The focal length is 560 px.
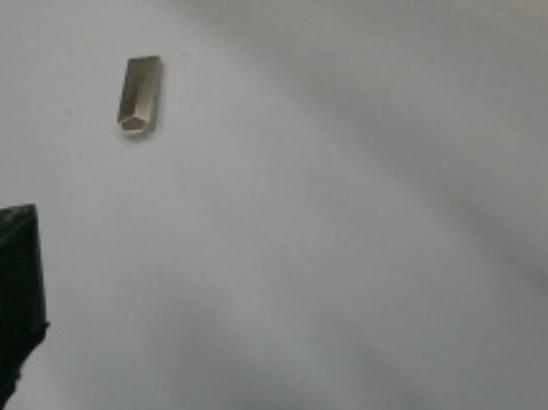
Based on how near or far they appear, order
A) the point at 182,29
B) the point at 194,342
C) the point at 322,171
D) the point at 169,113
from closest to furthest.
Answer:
1. the point at 194,342
2. the point at 322,171
3. the point at 169,113
4. the point at 182,29

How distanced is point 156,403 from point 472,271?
90 mm

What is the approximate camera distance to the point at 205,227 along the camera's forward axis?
0.549 ft

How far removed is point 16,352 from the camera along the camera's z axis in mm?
80

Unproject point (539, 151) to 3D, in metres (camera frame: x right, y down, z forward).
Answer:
(0.082, -0.017, 0.172)

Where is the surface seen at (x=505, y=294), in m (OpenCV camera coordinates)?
(0.061, 0.023, 0.148)

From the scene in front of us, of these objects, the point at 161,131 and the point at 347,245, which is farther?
the point at 161,131

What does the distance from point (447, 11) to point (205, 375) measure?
161 millimetres

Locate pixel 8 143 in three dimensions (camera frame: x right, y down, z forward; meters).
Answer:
(-0.095, -0.022, 0.195)

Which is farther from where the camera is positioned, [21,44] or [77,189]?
[21,44]

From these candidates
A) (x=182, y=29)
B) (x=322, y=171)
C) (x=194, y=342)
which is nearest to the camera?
(x=194, y=342)

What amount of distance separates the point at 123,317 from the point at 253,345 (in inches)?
1.47

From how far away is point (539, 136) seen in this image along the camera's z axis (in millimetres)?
176

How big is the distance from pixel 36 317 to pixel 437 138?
134mm

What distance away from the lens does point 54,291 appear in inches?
6.29

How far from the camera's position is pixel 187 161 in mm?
182

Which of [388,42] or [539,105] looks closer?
[539,105]

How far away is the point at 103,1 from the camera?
0.237m

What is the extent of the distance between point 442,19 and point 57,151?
5.93 inches

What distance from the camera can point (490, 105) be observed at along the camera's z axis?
0.184 m

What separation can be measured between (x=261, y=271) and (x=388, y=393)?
4.6 cm

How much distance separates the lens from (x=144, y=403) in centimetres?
14.0

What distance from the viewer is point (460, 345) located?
142mm
